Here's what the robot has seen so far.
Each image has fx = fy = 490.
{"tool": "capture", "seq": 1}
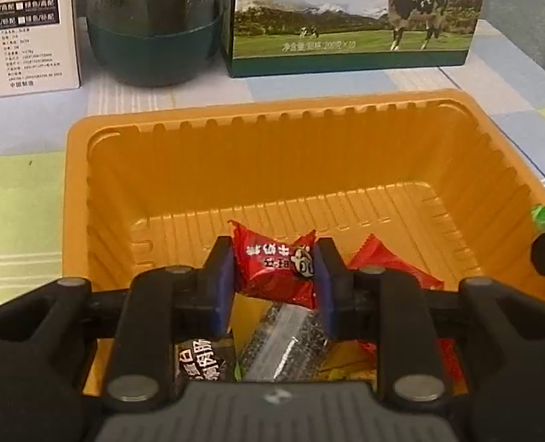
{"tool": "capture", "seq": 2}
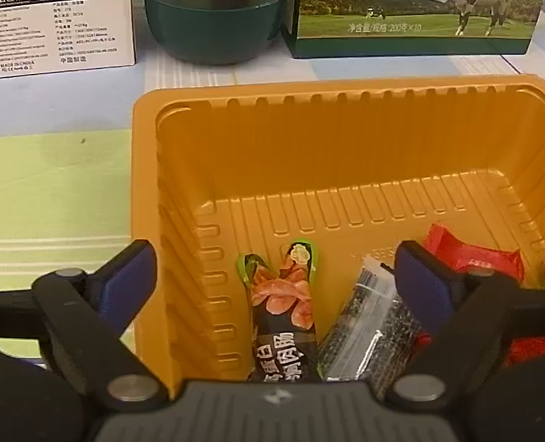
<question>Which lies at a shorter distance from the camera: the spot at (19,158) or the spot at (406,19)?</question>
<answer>Between the spot at (19,158) and the spot at (406,19), the one closer to the camera is the spot at (19,158).</answer>
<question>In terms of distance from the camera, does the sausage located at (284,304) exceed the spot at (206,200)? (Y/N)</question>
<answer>N</answer>
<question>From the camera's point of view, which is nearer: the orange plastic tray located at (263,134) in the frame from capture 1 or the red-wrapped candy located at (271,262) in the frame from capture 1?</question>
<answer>Between the orange plastic tray located at (263,134) in the frame from capture 1 and the red-wrapped candy located at (271,262) in the frame from capture 1, the one more in the foreground is the red-wrapped candy.</answer>
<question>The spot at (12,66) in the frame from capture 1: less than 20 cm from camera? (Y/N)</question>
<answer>N</answer>
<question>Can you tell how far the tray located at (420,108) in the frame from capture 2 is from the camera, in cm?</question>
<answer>From the lens, the tray located at (420,108) in the frame from capture 2 is about 27.9 cm away.</answer>
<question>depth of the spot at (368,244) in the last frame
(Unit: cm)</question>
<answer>From where the picture was taken, the spot at (368,244) in the last frame is about 28.0 cm away.</answer>
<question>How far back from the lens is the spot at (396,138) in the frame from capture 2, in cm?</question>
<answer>The distance between the lens and the spot at (396,138) in the frame from capture 2 is 28.9 cm.</answer>
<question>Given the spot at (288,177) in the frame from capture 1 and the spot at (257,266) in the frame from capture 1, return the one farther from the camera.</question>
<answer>Between the spot at (288,177) in the frame from capture 1 and the spot at (257,266) in the frame from capture 1, the object deeper in the scene is the spot at (288,177) in the frame from capture 1.</answer>
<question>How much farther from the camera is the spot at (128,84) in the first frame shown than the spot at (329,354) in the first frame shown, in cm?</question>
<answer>Along the viewing axis, the spot at (128,84) in the first frame shown lies beyond the spot at (329,354) in the first frame shown by 15.9 cm.</answer>
